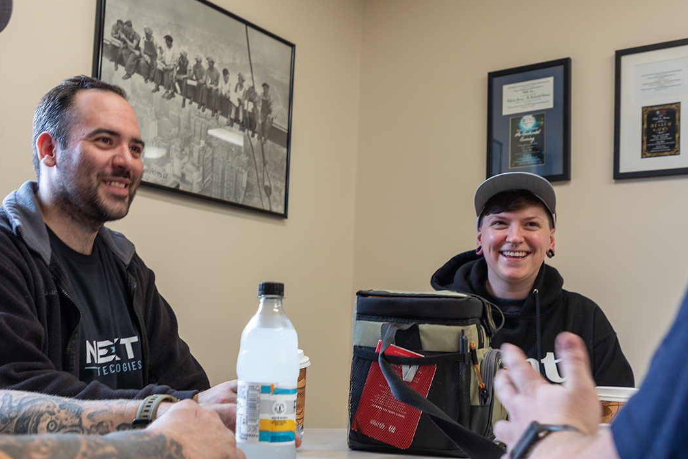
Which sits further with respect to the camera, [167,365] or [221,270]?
[221,270]

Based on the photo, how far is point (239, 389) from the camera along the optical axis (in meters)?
1.03

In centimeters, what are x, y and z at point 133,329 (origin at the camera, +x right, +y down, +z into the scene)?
(-58, 27, 197)

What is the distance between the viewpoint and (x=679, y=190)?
2.72 meters

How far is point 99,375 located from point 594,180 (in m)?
2.03

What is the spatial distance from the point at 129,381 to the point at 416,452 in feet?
2.86

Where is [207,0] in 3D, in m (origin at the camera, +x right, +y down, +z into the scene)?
(-0.53, -0.88, 2.89)

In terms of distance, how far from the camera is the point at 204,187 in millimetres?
2787

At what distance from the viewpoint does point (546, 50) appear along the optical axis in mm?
3127

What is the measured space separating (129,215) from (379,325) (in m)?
1.32

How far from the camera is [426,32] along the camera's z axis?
3515 mm

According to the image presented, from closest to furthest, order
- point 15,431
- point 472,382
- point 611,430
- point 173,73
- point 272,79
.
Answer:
point 611,430
point 15,431
point 472,382
point 173,73
point 272,79

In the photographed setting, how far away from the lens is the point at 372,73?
145 inches

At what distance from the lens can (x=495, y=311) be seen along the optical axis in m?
2.11

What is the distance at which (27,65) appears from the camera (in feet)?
7.34

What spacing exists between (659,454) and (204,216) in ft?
8.05

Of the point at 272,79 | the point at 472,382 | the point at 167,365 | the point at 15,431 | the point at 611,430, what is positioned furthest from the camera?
the point at 272,79

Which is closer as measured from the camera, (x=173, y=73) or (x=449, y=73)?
(x=173, y=73)

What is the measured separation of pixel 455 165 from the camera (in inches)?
130

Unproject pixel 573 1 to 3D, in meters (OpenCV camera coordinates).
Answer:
(0.94, -0.93, 3.09)

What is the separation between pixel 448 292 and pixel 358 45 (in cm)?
249

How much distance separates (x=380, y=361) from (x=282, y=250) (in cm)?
185

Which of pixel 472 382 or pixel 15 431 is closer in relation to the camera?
pixel 15 431
